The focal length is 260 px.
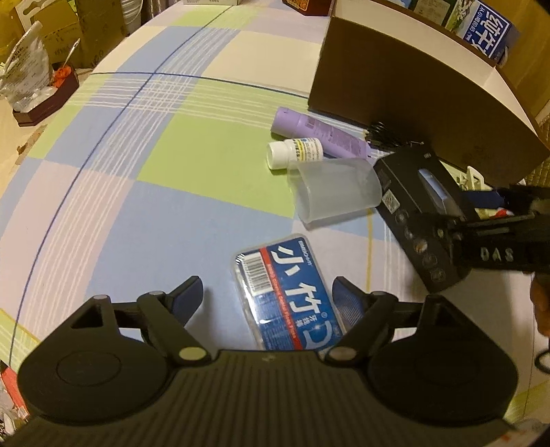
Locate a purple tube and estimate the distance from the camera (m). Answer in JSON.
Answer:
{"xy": [319, 132], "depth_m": 0.217}

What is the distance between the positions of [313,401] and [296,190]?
171 millimetres

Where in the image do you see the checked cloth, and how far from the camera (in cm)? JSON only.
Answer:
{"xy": [144, 179], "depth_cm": 19.9}

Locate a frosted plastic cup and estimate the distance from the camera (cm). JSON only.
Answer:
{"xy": [335, 191], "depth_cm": 18.6}

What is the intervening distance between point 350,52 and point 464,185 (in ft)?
0.601

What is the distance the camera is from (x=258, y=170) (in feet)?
0.705

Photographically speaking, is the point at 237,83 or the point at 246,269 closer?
the point at 246,269

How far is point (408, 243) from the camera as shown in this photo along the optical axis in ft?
0.618

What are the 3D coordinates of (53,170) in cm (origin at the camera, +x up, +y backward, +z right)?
(5.4, -19.1, -22.5)

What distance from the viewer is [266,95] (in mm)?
261

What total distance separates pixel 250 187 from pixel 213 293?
0.089 meters

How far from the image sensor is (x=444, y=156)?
0.819ft

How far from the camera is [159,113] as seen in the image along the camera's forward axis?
0.233 meters

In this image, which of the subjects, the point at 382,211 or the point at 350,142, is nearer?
the point at 382,211

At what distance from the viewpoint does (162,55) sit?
28.2 cm

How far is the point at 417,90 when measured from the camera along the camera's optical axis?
19.3 cm

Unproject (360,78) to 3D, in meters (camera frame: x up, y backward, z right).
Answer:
(0.135, -0.204, 0.084)

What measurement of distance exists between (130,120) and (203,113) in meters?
0.079

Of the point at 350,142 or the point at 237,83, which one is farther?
the point at 237,83

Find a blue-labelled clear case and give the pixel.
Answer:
(292, 295)

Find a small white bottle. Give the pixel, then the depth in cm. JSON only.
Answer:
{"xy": [295, 153], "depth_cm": 19.8}

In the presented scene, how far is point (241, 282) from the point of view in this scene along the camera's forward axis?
16.6 cm
